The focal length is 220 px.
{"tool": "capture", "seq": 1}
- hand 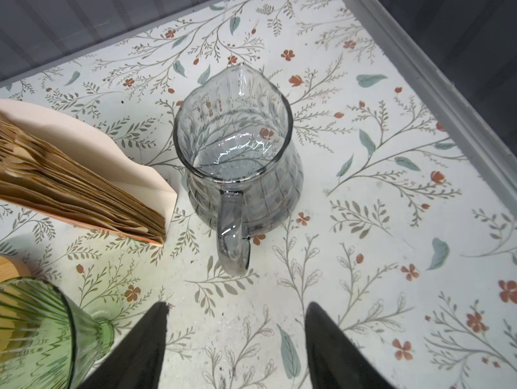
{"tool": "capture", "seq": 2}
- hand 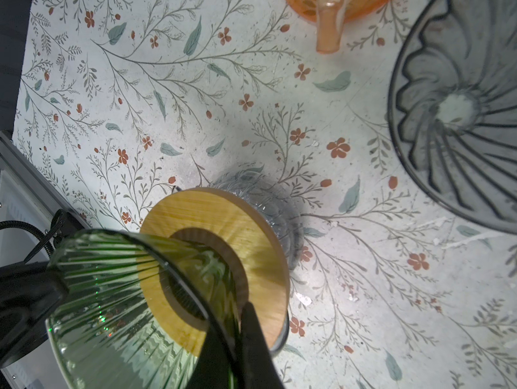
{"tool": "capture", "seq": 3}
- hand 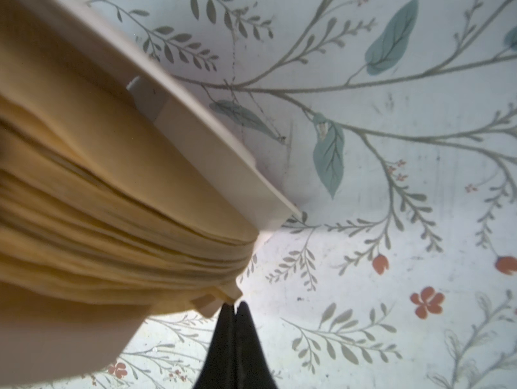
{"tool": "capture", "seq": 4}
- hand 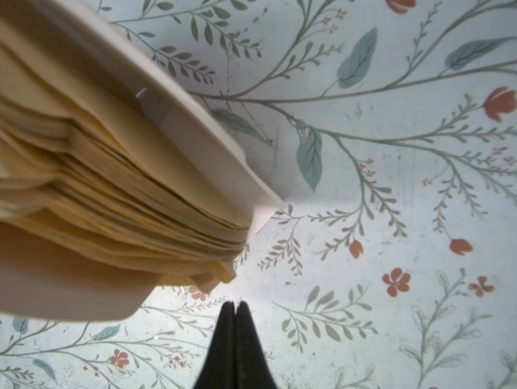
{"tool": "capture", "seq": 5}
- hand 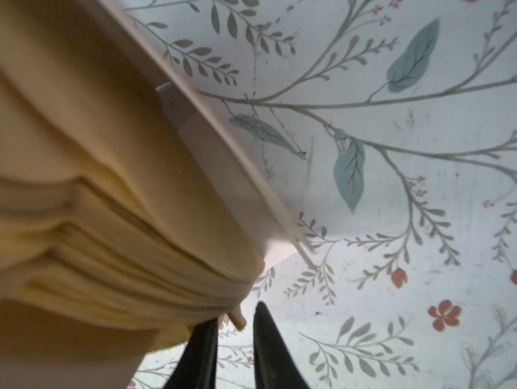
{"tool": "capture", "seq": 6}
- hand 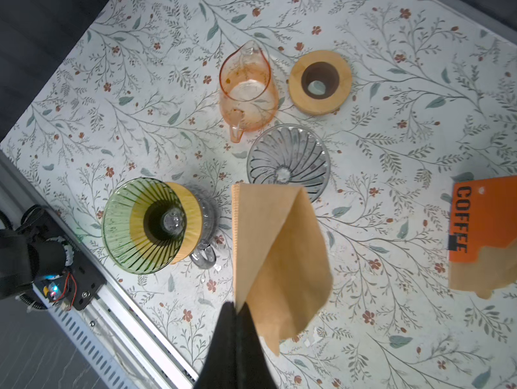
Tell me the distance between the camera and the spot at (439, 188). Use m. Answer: 0.371 metres.
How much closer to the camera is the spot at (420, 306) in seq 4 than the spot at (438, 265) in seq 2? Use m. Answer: 0.038 metres.
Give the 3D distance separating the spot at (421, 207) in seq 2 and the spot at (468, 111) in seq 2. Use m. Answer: 0.067 metres.
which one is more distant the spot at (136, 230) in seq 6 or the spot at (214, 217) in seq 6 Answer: The spot at (214, 217) in seq 6.
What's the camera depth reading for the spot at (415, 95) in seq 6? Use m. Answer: 0.384 metres.
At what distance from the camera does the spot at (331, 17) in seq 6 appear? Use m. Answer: 0.401 metres.
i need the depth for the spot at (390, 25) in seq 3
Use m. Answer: 0.103 metres.
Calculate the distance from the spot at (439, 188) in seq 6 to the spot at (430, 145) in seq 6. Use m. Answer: 0.065 metres.
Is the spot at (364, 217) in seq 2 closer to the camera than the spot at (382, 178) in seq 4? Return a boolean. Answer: False
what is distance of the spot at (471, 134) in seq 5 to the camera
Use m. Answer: 0.113 metres.
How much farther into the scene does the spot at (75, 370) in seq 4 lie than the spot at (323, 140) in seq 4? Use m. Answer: 0.036 metres.
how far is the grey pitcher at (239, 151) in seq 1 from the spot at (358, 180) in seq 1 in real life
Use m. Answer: 0.122 metres.
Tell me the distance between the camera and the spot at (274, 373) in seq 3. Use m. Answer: 0.145 metres.
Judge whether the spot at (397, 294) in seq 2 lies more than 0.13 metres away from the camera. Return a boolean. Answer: True
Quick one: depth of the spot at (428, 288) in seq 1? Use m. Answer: 0.193 metres.
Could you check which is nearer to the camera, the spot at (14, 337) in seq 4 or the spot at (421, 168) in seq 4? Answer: The spot at (421, 168) in seq 4.
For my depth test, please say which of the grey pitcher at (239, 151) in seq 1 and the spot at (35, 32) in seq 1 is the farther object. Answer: The spot at (35, 32) in seq 1.
